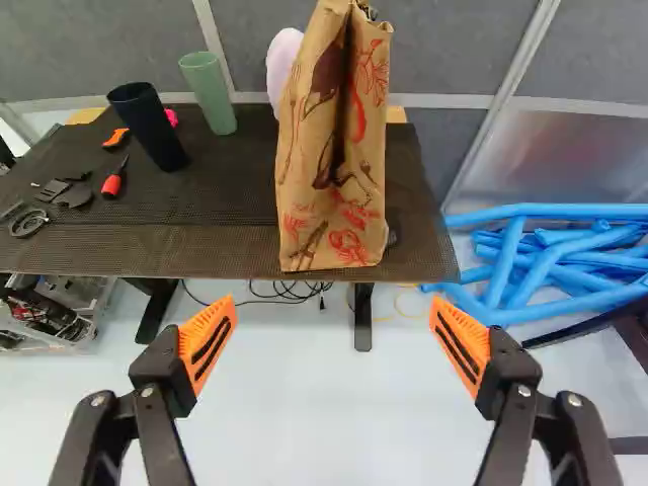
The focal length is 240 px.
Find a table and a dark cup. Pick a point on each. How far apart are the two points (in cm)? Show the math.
Table: at (133, 237), depth ≈ 47.0 cm
Dark cup: at (150, 128), depth ≈ 49.0 cm
Gap across the image ≈ 22.9 cm
Depth gap = 49.0 − 47.0 = 2.0 cm
Total distance = √(gap across the image² + depth gap²) = √(22.9² + 2.0²) = 23.0 cm
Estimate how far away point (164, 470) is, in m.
0.077
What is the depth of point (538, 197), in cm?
107.9
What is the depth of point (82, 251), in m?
0.452
